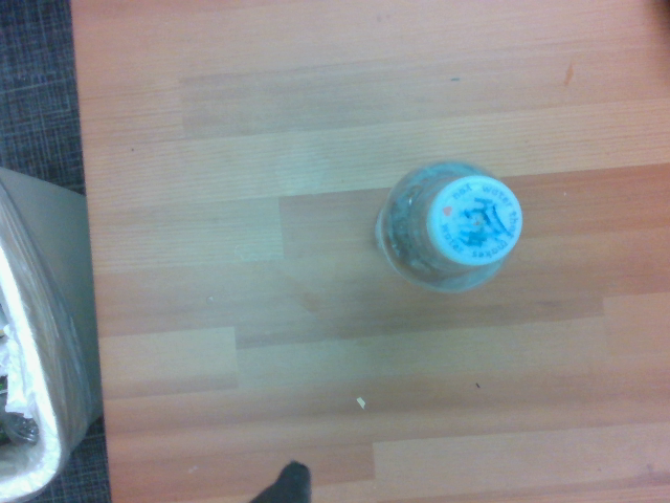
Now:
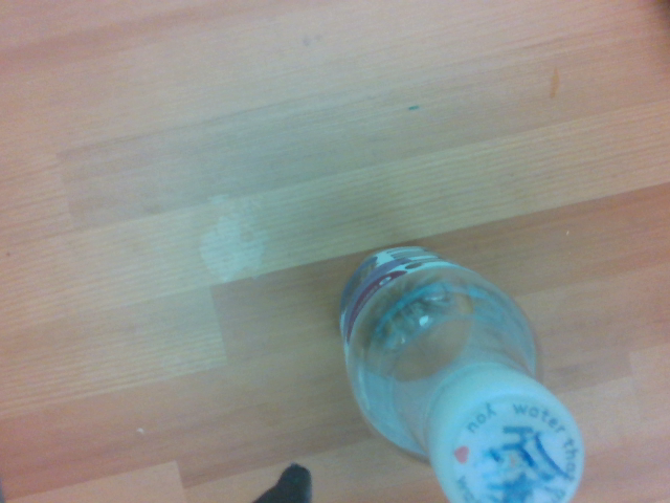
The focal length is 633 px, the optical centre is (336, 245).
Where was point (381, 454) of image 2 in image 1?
[393, 347]
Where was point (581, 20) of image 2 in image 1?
[596, 30]
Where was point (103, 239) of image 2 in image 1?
[204, 148]
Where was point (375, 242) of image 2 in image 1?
hidden
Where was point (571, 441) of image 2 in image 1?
[514, 213]
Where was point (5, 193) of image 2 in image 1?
[138, 104]
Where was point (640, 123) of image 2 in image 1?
[634, 115]
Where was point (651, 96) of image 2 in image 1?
[645, 95]
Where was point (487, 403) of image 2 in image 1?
[467, 184]
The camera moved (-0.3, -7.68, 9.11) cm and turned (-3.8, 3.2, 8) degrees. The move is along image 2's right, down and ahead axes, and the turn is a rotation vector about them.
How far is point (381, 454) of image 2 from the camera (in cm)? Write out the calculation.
Same point in image 1: (393, 347)
Lens distortion: small
With the camera's turn undone = (393, 347) rotated by (3.8, -3.2, -8) degrees = (368, 298)
Shift in y = 298 − 454 = -156 px
Pixels from centre = 298 − 245 = 53 px
Depth = (focal length × move down − pixels from centre × move ahead) / shift = (633 × (-7.68) − 53 × 9.11) / (-156) = (-4861.44 − 482.83) / (-156) = -5344.27 / (-156) = 34.3 cm
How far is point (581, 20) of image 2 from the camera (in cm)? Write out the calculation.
Same point in image 1: (596, 30)
Lens distortion: small
With the camera's turn undone = (596, 30) rotated by (3.8, -3.2, -8) degrees = (527, -45)
Shift in y = -45 − 20 = -65 px
Pixels from centre = -45 − 245 = -290 px
Depth = (focal length × move down − pixels from centre × move ahead) / shift = (633 × (-7.68) − (-290) × 9.11) / (-65) = (-4861.44 − (-2641.9)) / (-65) = -2219.54 / (-65) = 34.1 cm
